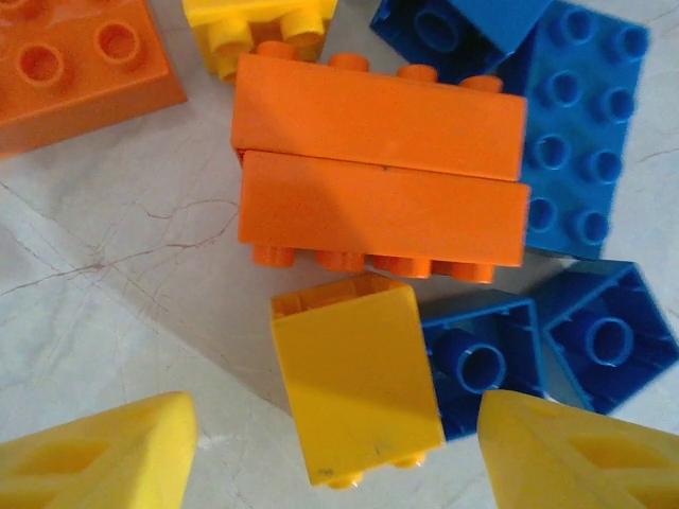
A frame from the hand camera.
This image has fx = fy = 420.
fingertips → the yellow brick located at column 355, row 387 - 0.009 m
